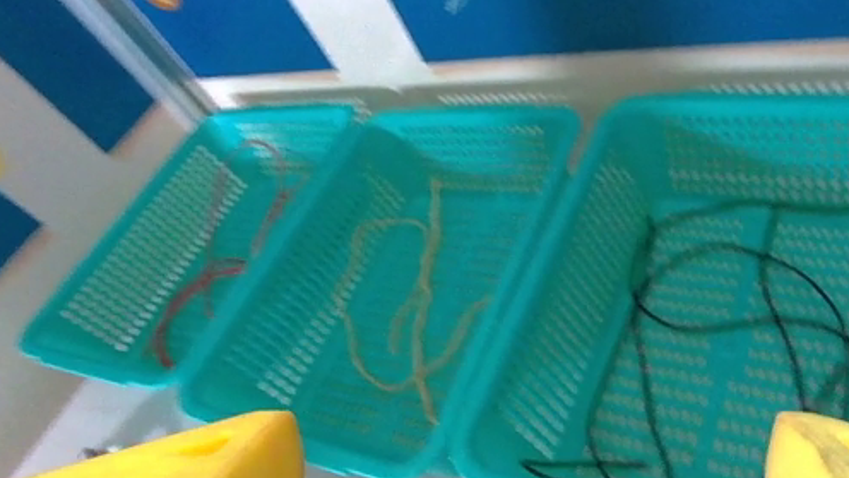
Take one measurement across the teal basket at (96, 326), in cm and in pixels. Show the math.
Actual span ≈ 34.9 cm
Edge pixels: (87, 374), (304, 107)
Span in pixels = √((304 - 87)² + (374 - 107)²) = 344 px
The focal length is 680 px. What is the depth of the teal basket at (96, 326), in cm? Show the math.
Depth = focal length × actual span / span in pixels = 680 × 34.9 / 344 = 69.0 cm
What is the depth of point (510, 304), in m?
0.490
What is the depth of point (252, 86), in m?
0.854
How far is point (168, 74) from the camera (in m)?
0.868
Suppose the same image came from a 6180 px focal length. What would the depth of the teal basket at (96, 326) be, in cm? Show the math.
Depth = focal length × actual span / span in pixels = 6180 × 34.9 / 344 = 627.0 cm
